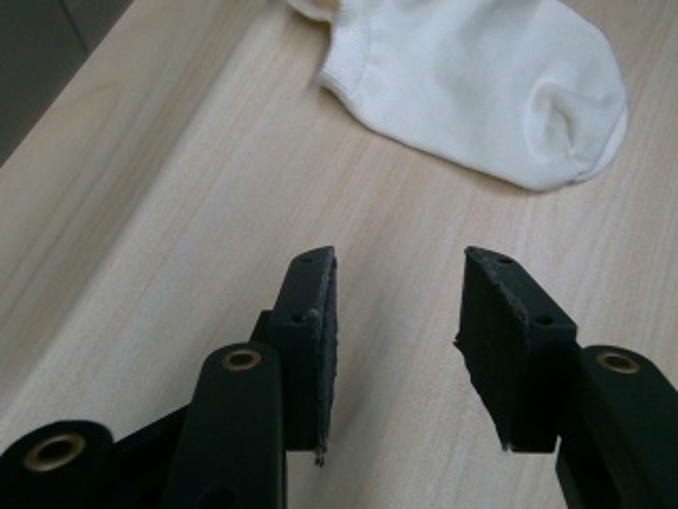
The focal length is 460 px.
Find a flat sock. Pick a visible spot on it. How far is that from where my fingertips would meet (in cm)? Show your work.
Where the fingertips would meet: at (399, 285), depth ≈ 11.4 cm
Flat sock: at (484, 85), depth ≈ 17.9 cm
Ahead = object depth - fingertip depth = 17.9 - 11.4 = 6.5 cm
Right of the fingertips ≈ 3.9 cm
Down from the fingertips ≈ -7.4 cm
Straight-line distance = √(ahead² + right² + down²) = √(6.5² + 3.9² + (-7.4)²) = 10.6 cm
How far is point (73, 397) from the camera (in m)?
0.131
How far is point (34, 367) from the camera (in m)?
0.131
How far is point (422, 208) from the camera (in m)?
0.164
